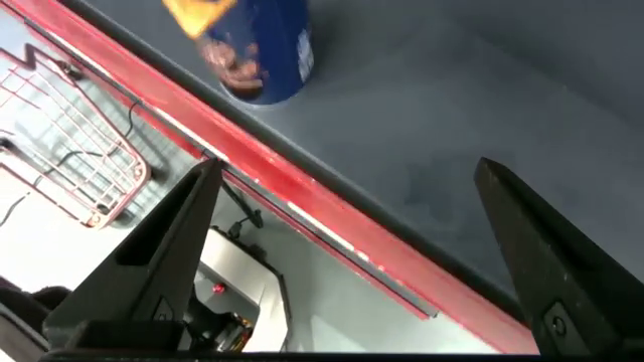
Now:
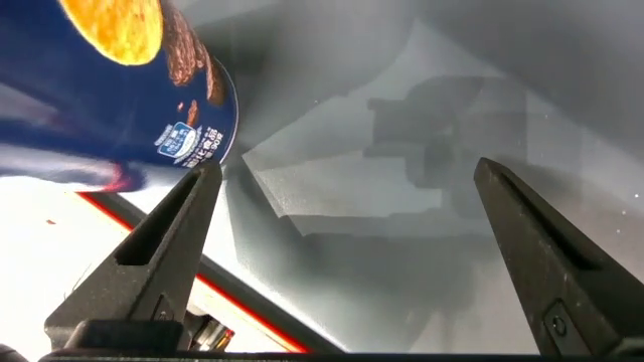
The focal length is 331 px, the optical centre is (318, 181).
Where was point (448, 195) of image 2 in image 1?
[439, 104]
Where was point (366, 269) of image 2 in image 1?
[385, 148]
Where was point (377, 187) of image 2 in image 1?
[392, 98]
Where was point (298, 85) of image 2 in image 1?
[342, 38]
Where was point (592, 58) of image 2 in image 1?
[534, 23]
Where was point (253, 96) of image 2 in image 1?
[313, 44]
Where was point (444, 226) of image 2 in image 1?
[436, 123]
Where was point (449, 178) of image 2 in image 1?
[439, 94]
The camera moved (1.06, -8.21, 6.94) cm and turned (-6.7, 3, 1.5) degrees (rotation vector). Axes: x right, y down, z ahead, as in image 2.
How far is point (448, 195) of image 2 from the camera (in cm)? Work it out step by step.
Match in image 1: (439, 104)
Lens distortion: small
Without the rotation = (439, 104) rotated by (6.7, -3, -1.5) degrees = (421, 61)
Disparity in y = 61 - 195 = -134 px
Pixels from centre = 61 - 181 = -120 px
Depth = (focal length × move down - pixels from centre × move ahead) / disparity = (331 × (-8.21) - (-120) × 6.94) / (-134) = (-2717.51 - (-832.8)) / (-134) = -1884.71 / (-134) = 14.1 cm
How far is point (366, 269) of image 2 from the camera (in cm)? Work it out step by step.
Match in image 1: (385, 148)
Lens distortion: small
Without the rotation = (385, 148) rotated by (6.7, -3, -1.5) degrees = (367, 107)
Disparity in y = 107 - 269 = -162 px
Pixels from centre = 107 - 181 = -74 px
Depth = (focal length × move down - pixels from centre × move ahead) / disparity = (331 × (-8.21) - (-74) × 6.94) / (-162) = (-2717.51 - (-513.56)) / (-162) = -2203.95 / (-162) = 13.6 cm
